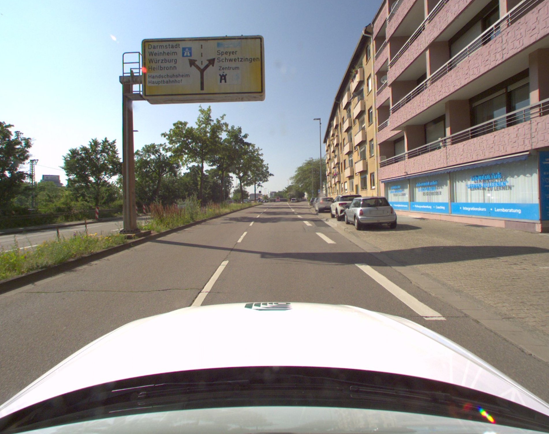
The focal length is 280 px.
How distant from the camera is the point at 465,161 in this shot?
12.1 metres

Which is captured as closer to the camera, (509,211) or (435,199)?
(509,211)

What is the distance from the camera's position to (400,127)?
17.6 m

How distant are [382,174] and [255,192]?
43.4m

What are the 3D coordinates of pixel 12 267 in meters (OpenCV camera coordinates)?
(-5.33, 1.01, 5.57)

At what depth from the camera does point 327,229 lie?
13375 millimetres

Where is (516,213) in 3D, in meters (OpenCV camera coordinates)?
(8.22, -0.15, 9.90)

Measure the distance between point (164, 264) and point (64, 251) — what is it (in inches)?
93.1

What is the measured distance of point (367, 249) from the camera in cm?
843

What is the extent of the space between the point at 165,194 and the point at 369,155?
38.7 m

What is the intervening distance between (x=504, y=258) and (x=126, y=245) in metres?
9.85

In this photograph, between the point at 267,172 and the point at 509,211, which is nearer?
the point at 509,211

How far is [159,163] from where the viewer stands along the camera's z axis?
128 feet

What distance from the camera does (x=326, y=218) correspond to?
63.7 feet

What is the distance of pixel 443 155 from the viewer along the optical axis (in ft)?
44.4

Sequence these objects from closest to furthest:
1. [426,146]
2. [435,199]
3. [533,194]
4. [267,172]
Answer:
[533,194], [435,199], [426,146], [267,172]

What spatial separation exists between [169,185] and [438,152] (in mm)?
46579

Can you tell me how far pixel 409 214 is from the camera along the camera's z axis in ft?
58.3

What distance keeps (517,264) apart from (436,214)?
378 inches

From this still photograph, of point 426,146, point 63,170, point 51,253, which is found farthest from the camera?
point 63,170

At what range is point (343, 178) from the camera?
37884mm

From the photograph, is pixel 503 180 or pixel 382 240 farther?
pixel 503 180

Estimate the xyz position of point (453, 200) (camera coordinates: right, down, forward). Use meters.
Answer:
(8.37, -0.81, 13.51)
